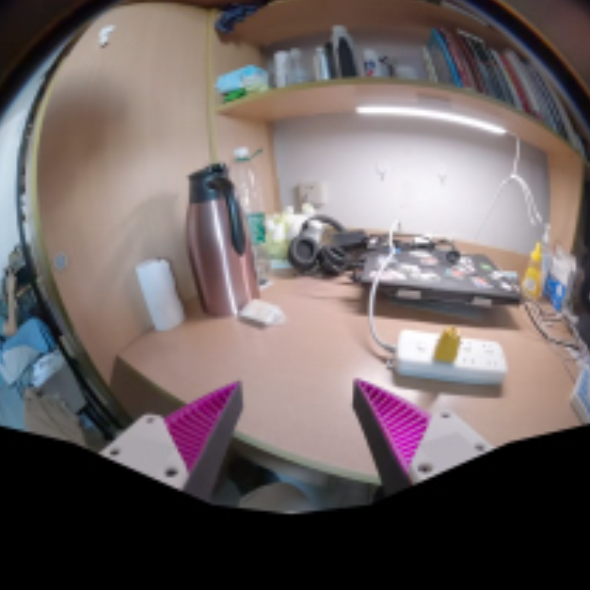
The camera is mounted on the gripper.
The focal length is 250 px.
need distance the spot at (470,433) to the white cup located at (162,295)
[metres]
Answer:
~0.473 m
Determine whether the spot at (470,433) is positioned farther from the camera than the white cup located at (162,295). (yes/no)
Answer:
No
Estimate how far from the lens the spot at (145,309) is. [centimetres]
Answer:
~43.0 cm
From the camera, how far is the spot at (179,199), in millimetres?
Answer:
~469 mm
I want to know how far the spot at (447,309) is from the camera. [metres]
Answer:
~0.424 m
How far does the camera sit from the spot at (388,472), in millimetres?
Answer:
~76 mm
